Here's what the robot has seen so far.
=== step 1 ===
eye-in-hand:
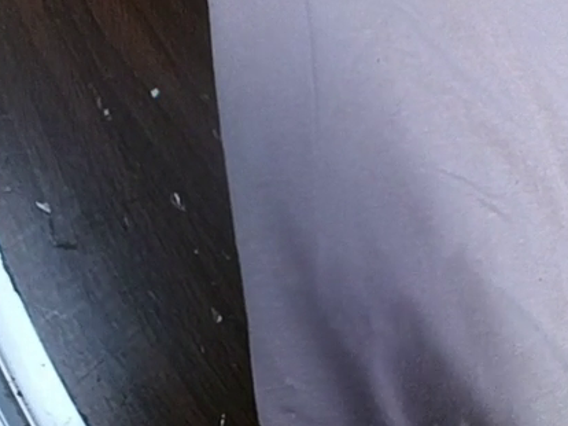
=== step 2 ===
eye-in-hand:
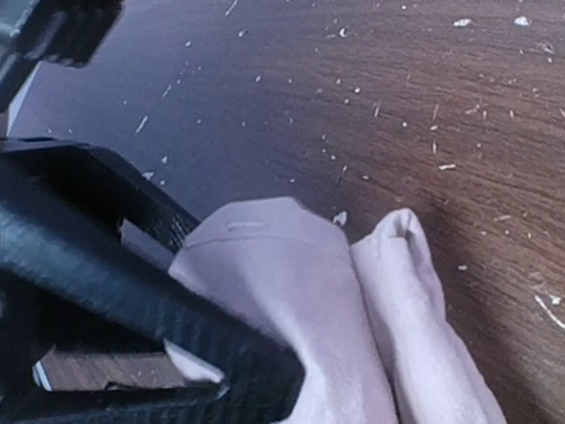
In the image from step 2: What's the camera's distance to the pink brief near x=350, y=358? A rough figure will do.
8 centimetres.
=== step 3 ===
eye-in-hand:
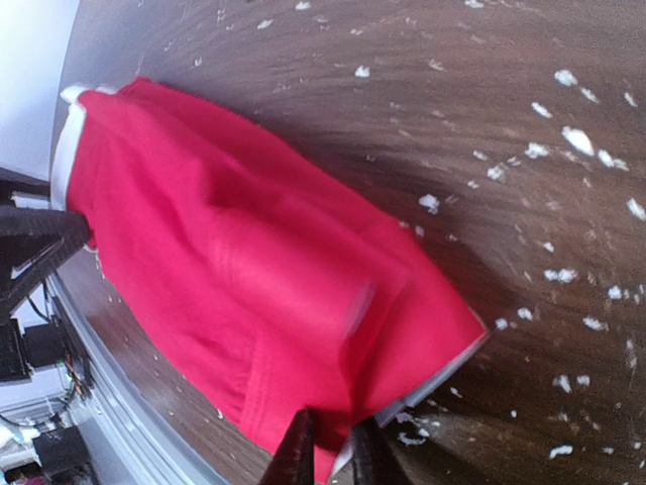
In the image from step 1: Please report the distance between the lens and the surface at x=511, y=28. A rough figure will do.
14 centimetres.
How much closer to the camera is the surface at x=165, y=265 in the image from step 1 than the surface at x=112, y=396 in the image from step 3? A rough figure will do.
17 centimetres.
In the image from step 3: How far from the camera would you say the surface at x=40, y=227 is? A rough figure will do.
12 centimetres.
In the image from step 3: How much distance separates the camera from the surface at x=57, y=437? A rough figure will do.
45 centimetres.
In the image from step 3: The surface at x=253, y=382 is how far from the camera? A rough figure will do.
10 centimetres.
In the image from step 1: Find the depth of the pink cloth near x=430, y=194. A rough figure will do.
12 centimetres.
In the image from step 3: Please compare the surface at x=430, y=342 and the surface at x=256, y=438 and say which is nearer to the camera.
The surface at x=430, y=342.
